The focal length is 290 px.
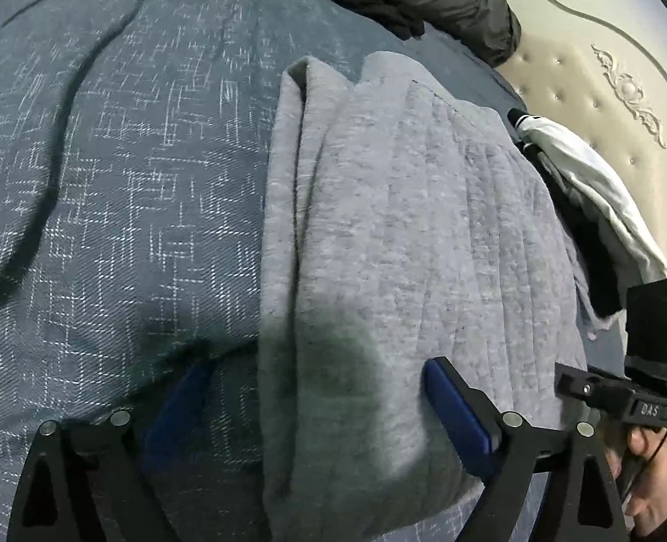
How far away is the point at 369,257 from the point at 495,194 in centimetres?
9.8

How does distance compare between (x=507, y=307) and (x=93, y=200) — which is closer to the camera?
(x=93, y=200)

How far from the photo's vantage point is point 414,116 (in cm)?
13.3

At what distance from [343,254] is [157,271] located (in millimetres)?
72

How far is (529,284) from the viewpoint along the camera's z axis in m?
0.136

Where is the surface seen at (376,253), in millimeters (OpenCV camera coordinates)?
(15, -6, 102)

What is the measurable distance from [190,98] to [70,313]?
0.126 metres

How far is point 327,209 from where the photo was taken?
0.100 m

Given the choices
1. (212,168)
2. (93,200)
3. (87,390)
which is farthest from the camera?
(212,168)

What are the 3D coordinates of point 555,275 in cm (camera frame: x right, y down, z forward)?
(14.0, 0.2, 14.7)

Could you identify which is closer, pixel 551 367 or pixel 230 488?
pixel 230 488

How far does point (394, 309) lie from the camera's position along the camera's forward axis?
9.9 cm

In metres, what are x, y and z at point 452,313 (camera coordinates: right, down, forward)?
(0.049, 0.017, 0.112)

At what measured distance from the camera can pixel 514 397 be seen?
117 mm

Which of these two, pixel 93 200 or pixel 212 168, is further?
pixel 212 168

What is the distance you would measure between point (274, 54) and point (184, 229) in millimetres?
169

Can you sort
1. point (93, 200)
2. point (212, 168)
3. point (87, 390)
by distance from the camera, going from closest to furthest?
1. point (87, 390)
2. point (93, 200)
3. point (212, 168)

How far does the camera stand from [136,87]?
0.363 feet

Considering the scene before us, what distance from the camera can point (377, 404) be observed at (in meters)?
0.087

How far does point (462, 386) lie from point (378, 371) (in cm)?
2.9

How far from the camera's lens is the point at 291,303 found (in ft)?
0.327

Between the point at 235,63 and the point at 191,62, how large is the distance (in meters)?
0.031

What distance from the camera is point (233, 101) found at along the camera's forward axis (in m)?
0.142
